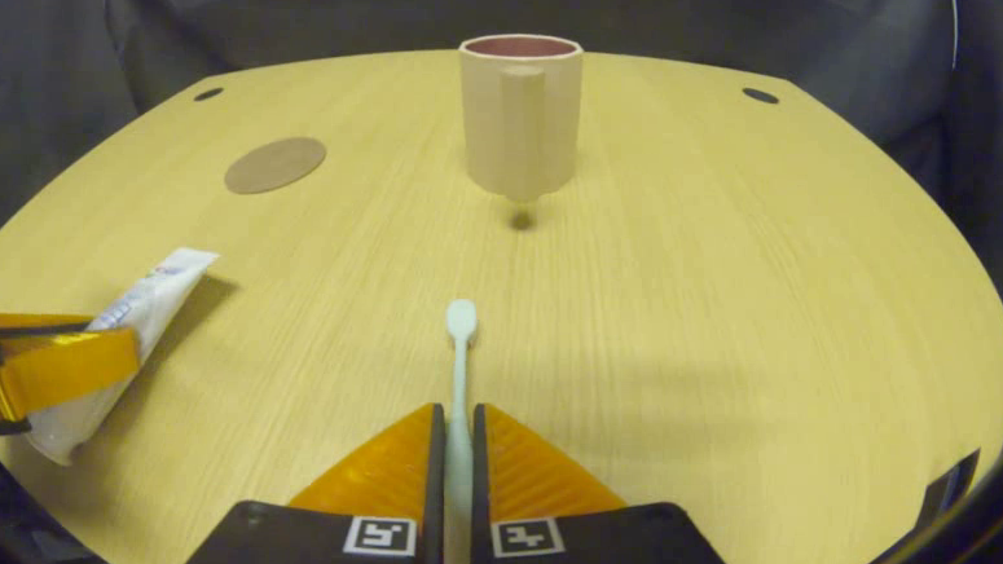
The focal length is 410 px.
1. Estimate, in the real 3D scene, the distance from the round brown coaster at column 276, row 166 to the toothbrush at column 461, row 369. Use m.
0.267 m.
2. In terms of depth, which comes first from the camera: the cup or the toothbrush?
The toothbrush.
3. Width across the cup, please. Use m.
0.070 m.
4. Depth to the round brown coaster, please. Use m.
0.330 m.
